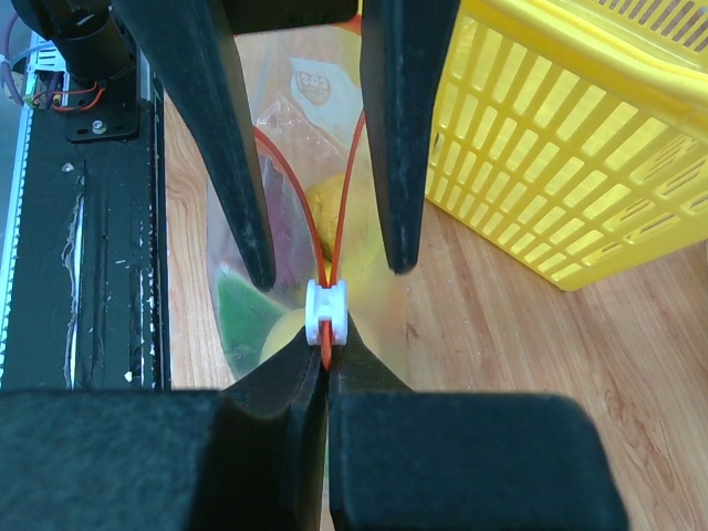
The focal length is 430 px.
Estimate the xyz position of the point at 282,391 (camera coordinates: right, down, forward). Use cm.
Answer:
(-1.2, 2.3, 7.8)

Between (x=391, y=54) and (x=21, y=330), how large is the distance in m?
0.402

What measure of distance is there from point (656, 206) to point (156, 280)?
37.9 centimetres

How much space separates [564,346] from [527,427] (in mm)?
391

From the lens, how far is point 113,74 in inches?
17.89

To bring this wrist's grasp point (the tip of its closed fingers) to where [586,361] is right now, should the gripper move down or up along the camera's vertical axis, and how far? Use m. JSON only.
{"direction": "down", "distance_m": 0.066}

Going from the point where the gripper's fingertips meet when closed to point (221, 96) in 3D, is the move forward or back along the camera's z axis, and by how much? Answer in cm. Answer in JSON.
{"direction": "back", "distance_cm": 6.5}

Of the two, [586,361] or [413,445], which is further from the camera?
[586,361]

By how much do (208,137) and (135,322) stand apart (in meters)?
0.328

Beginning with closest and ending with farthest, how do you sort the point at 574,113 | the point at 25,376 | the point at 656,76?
the point at 656,76 → the point at 574,113 → the point at 25,376

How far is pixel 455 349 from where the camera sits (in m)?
0.370

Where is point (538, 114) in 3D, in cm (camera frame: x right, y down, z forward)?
(11.1, -8.8, 25.3)

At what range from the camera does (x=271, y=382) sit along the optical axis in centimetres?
8.3

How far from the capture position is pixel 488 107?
273 mm

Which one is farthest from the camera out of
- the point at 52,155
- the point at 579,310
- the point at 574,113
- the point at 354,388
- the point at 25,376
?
the point at 52,155

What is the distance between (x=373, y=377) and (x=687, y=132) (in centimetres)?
20.5

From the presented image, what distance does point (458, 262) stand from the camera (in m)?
0.404

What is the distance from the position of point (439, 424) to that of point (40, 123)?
547 mm

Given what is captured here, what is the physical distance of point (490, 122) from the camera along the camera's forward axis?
28.1cm

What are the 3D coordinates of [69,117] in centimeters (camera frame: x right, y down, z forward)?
(-29.2, -15.0, 44.1)

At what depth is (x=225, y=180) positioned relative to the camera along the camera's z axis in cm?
9.2

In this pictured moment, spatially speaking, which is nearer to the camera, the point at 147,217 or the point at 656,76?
the point at 656,76

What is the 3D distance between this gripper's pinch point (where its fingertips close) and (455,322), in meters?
0.253

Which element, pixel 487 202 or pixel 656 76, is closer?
pixel 656 76

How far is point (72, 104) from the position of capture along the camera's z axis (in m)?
0.447

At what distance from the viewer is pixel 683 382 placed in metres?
0.369

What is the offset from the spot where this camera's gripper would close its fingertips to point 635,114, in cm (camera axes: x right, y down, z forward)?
(14.8, -9.3, 6.2)
